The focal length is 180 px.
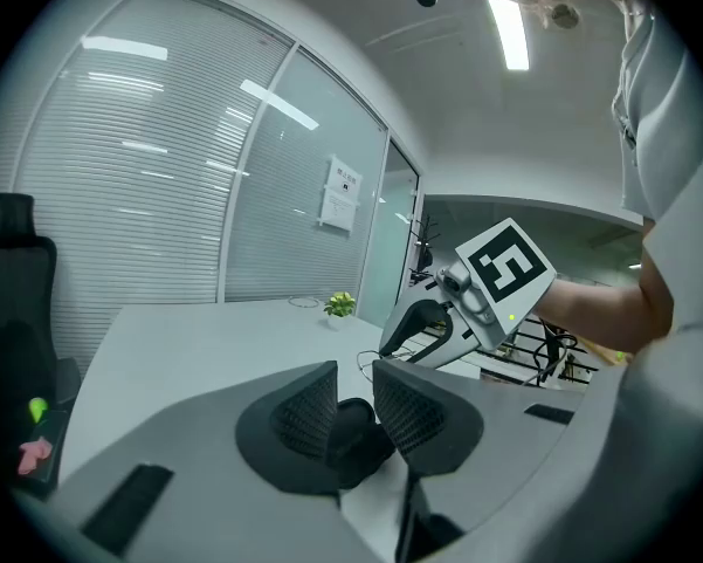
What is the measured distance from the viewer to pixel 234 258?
28.97 inches

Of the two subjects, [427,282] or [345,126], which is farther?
[345,126]

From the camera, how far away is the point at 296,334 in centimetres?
60.2

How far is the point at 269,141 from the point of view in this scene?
2.265ft

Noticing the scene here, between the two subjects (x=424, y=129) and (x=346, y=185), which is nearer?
(x=346, y=185)

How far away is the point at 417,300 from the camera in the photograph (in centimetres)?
19.9

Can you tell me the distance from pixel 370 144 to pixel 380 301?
154.2cm

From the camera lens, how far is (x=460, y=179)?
188.8 cm

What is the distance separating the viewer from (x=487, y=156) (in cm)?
166.8

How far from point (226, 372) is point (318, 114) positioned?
1.326 meters

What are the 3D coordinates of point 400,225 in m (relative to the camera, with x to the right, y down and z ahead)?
(0.564, -0.644, 1.930)

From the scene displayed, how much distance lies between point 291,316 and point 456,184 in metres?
2.457

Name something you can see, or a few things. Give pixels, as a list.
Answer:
- dark case (353, 437)

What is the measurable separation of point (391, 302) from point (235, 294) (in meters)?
1.768

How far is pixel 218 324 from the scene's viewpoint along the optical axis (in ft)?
1.691

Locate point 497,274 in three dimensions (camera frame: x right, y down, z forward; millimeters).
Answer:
(124, -5, 125)

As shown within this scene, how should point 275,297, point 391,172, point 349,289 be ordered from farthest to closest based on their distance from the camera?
1. point 391,172
2. point 349,289
3. point 275,297

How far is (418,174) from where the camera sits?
1.998 m
